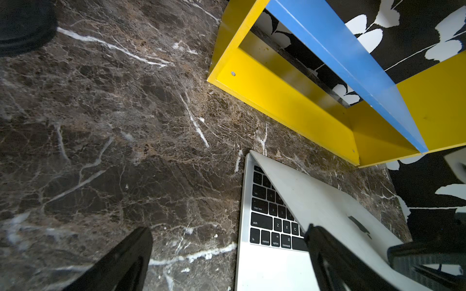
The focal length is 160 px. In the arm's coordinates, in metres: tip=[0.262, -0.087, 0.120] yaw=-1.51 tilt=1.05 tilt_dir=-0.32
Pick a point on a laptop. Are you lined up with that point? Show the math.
Laptop: at (272, 220)
Spot straight below the gripper: (175, 231)
Offset right in the image ≈ 0.139 m
Offset up in the image ≈ 0.013 m
Image right, in the arm's axes = (cos(yaw), sin(yaw)) = (cos(-1.51), sin(-1.51)) = (0.061, -0.998)
Image up, in the arm's axes = (-sin(yaw), cos(yaw)) = (0.998, 0.061)
Move = offset right × image right + offset up × image up = 0.139 × (0.061, -0.998) + 0.013 × (0.998, 0.061) = (0.021, -0.138) m
Goal = tip + move = (0.262, -0.087) + (0.021, -0.138) = (0.283, -0.225) m
Distance to move = √(0.021² + (-0.138)²) = 0.140 m
Lined up (within 0.02 m)? 0.140 ≥ 0.02, so no
